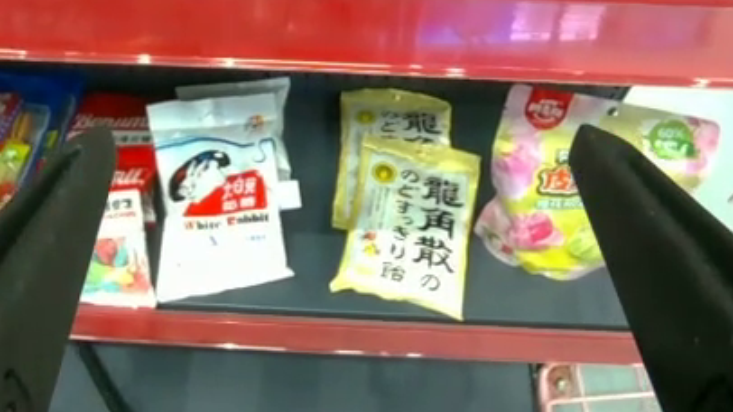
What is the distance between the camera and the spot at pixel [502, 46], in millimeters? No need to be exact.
263 millimetres
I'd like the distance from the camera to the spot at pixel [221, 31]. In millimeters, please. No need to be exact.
246 millimetres
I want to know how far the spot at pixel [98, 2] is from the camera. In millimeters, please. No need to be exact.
235 millimetres
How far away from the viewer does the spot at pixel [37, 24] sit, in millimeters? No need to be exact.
238 millimetres
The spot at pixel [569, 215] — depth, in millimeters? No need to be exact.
589 millimetres
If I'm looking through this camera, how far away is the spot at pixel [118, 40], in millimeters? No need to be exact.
245 millimetres
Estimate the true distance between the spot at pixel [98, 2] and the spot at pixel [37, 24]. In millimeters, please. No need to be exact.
31 millimetres
